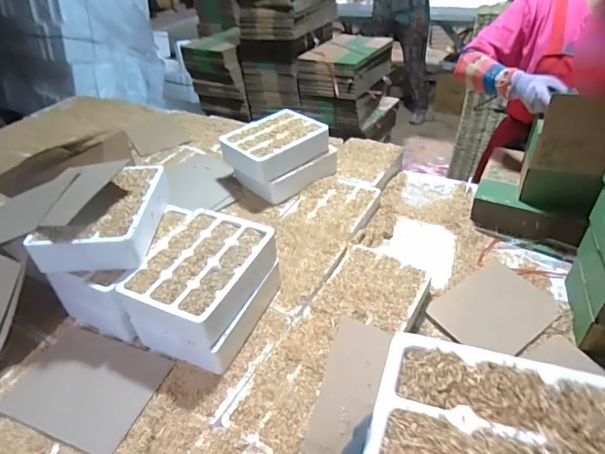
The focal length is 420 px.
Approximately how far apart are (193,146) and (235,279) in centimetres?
78.8

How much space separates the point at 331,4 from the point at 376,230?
1.278m

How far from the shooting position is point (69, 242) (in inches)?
27.55

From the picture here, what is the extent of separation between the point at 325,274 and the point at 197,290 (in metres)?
0.297

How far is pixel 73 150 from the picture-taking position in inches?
38.43

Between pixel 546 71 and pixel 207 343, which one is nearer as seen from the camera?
pixel 207 343

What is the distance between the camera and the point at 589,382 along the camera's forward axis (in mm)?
321

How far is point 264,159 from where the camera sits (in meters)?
1.002

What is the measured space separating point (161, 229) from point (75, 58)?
1683 millimetres

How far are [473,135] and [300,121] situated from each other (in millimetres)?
1209

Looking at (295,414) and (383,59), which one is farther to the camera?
(383,59)

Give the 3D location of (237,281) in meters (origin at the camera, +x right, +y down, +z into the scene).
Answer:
(-0.110, 0.092, 0.715)

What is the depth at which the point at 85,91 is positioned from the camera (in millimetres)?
2146

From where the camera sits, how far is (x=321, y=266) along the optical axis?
911mm

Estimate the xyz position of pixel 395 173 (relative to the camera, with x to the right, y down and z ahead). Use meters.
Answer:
(0.280, -0.162, 1.272)

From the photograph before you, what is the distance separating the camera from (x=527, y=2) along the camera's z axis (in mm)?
1053

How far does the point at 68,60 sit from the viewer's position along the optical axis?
2007 millimetres

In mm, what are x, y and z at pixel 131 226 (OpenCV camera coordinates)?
(-295, -1, 728)

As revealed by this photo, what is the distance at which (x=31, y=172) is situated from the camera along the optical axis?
3.051 ft

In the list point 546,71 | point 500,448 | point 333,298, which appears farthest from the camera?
point 546,71

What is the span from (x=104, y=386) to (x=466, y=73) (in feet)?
3.605

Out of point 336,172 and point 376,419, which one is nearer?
point 376,419

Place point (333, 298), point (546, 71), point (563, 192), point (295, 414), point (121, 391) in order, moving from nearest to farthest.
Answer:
point (295, 414)
point (121, 391)
point (333, 298)
point (563, 192)
point (546, 71)
